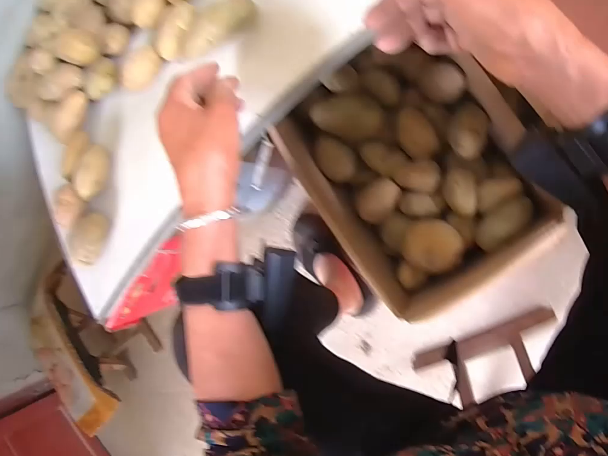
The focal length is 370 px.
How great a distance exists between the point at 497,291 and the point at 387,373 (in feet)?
0.966

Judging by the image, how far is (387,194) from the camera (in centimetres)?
54.0

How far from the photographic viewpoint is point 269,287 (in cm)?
31.3

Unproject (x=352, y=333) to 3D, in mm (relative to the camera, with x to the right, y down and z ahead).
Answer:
(97, 222, 756)

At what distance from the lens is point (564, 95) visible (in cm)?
15.6

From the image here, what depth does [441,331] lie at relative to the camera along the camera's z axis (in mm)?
684

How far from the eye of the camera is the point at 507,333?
63.7cm

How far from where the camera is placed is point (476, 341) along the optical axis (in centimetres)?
66.5

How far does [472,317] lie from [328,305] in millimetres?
311

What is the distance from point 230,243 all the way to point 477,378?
2.010 ft

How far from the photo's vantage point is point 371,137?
52.9 cm

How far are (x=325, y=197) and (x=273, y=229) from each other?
0.936 feet

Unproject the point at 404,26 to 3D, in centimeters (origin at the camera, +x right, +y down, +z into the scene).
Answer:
(6.0, -13.8, 21.9)

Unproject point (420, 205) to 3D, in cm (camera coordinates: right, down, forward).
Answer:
(16.8, -3.4, 51.9)

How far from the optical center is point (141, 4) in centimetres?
39.2

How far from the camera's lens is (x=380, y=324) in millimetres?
732
